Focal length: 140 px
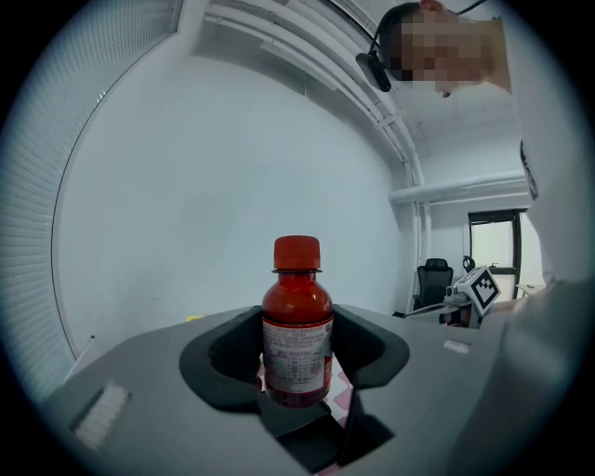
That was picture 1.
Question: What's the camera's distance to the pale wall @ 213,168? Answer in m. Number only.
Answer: 0.58

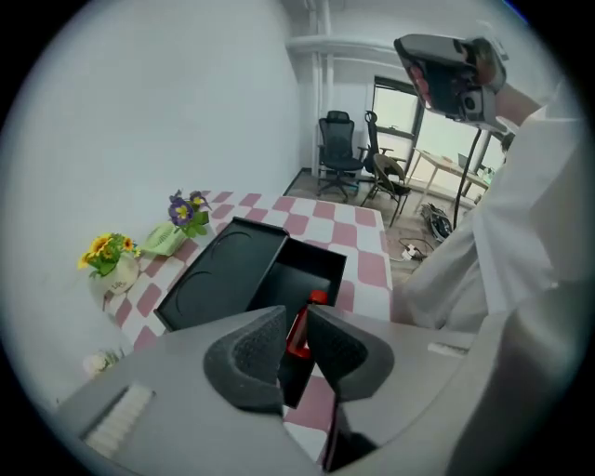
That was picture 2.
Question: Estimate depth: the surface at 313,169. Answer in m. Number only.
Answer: 2.34

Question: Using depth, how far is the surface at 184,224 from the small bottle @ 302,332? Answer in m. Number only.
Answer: 0.30

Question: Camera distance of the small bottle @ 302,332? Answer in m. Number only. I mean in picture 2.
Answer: 0.17

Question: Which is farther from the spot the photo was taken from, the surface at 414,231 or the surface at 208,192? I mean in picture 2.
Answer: surface at 414,231

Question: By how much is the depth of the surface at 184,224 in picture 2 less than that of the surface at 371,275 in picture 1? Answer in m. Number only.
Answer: 1.20

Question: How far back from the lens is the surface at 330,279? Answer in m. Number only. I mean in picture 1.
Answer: 1.04

